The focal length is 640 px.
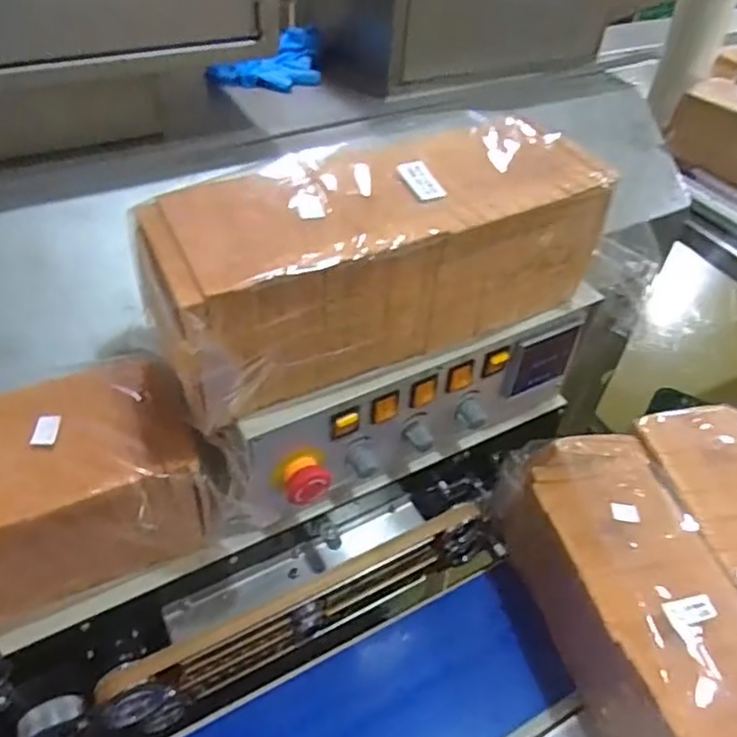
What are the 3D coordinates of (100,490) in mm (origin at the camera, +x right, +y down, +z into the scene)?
(-184, 84, 442)

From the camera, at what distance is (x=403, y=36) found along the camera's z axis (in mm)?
720

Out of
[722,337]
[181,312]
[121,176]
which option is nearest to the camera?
[181,312]

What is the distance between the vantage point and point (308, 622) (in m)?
0.596

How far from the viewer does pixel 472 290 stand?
1.610 feet

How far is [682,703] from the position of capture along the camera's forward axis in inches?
18.46

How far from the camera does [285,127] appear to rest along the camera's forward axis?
0.700 metres

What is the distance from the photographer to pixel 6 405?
49.1 cm

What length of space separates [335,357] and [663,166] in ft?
2.070

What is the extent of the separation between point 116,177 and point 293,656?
0.491 m

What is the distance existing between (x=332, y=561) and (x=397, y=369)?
0.201 m

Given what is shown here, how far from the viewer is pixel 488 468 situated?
657 millimetres

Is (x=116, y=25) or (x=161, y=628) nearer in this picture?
(x=161, y=628)

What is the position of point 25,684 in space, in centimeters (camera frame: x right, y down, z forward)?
(-26.3, 24.2, 49.3)

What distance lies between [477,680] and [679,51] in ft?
3.966

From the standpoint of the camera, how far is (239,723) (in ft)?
1.882

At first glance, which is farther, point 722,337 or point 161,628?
point 722,337

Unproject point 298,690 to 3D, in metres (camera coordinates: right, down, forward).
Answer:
(-0.066, 0.300, 0.599)

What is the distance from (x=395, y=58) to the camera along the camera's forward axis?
0.733m

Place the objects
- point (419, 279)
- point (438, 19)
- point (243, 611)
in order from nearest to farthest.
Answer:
point (419, 279) < point (243, 611) < point (438, 19)

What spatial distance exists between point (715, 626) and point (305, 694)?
0.360 meters

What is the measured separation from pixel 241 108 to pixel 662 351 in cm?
216.5
